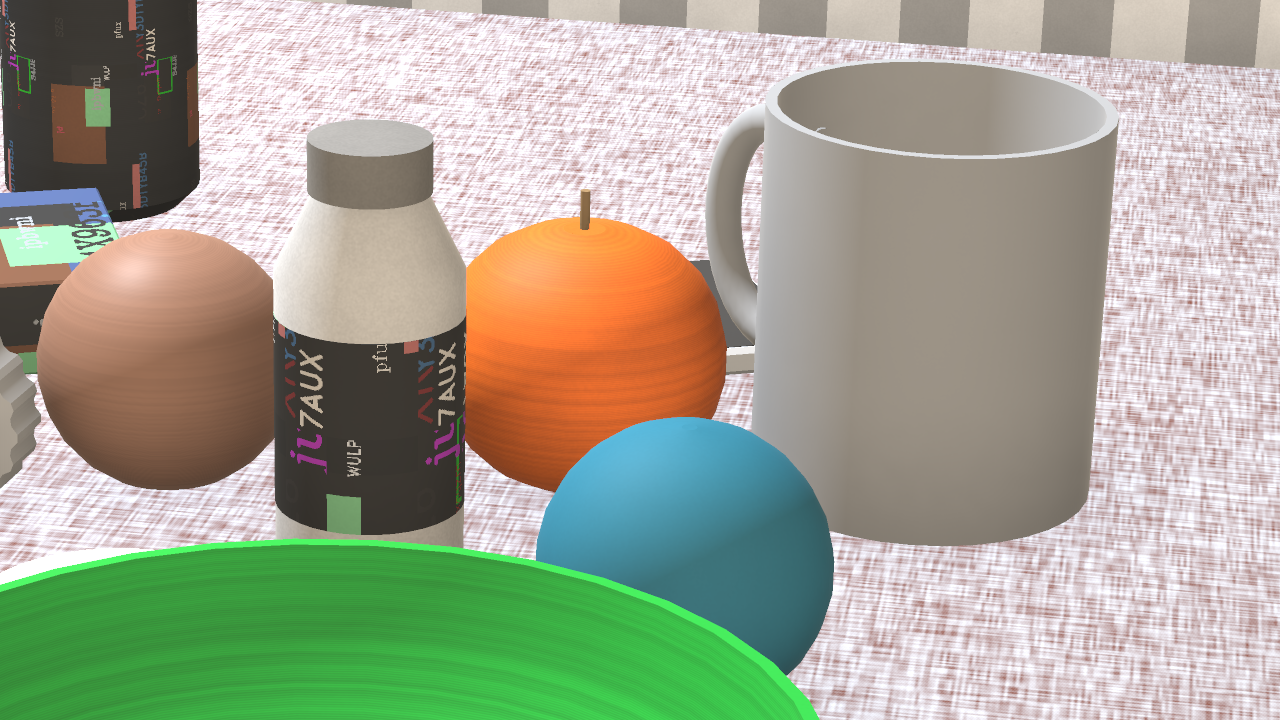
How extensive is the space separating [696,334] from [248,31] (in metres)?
0.481

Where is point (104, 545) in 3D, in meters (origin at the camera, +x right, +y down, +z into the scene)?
(-0.132, 0.046, 0.850)

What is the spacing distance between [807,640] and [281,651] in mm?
120

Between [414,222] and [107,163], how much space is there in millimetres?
287

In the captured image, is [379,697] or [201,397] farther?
[201,397]

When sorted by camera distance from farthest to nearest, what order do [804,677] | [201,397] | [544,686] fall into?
[201,397] > [804,677] > [544,686]

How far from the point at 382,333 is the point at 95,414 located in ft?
0.293

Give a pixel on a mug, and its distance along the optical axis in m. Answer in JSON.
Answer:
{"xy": [924, 290], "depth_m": 0.840}

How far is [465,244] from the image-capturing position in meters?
1.074

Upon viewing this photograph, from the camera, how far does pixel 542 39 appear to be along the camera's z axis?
1.302 metres

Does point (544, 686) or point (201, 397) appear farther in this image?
point (201, 397)

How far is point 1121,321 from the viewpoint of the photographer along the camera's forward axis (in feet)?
3.362

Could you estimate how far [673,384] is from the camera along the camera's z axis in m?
0.858

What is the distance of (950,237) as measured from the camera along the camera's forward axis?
0.835m

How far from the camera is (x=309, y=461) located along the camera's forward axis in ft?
2.692

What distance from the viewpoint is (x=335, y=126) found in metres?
0.820

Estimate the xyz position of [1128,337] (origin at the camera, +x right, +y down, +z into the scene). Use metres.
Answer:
(0.144, -0.007, 1.012)

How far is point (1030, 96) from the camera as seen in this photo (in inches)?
35.53
